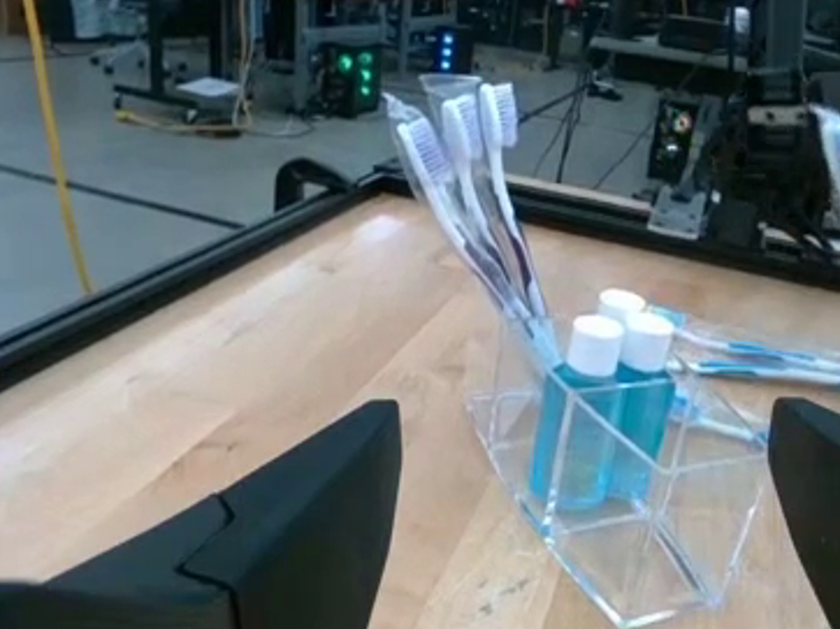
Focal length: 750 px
(1) Is the fingertip distance to the white cap at <595, 340> shorter than 49 centimetres? Return a boolean.
Solution: true
